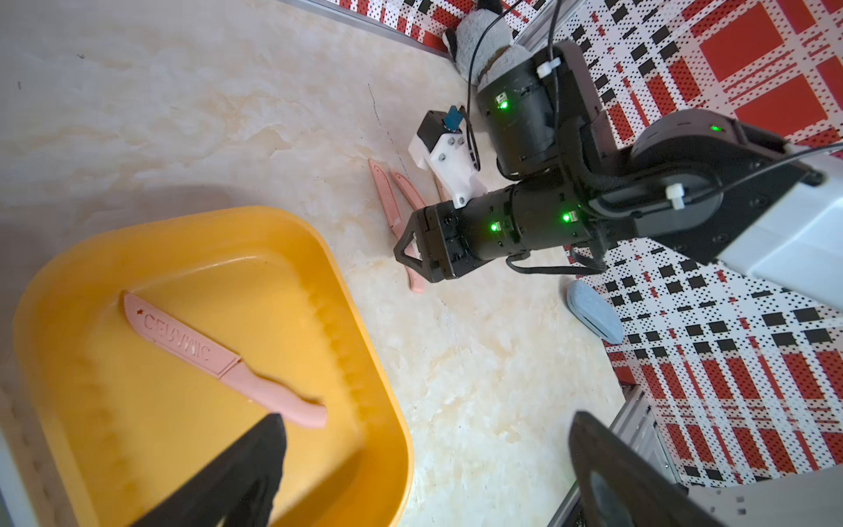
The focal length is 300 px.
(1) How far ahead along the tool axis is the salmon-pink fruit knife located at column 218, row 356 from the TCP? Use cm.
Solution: Around 11.1 cm to go.
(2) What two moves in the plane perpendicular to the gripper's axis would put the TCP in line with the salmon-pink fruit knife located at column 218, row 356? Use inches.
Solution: It's 6.3 in to the left and 3.1 in down in the gripper's frame.
